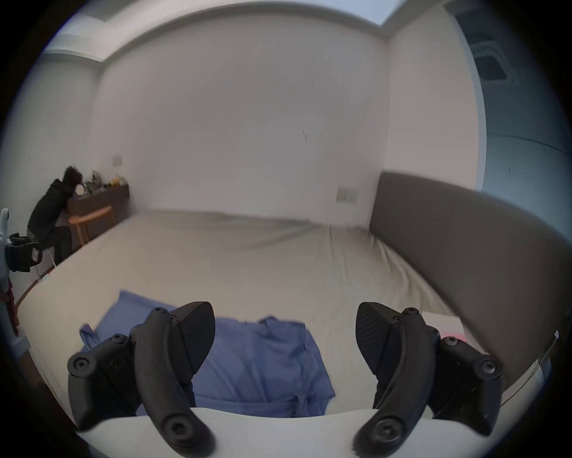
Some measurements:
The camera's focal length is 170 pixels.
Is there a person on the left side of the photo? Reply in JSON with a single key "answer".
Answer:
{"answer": "yes"}
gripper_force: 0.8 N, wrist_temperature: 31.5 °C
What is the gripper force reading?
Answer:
0.8 N
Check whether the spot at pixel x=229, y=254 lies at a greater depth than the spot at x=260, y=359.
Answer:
yes
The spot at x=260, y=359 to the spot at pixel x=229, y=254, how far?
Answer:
528 mm
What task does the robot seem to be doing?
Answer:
It seems to be folding or straightening a piece of clothing or cloth on a bed.
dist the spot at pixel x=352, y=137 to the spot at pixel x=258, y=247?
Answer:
1060 mm
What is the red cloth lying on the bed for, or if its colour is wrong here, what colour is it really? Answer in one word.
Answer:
Blue
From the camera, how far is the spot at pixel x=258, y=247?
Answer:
882 mm
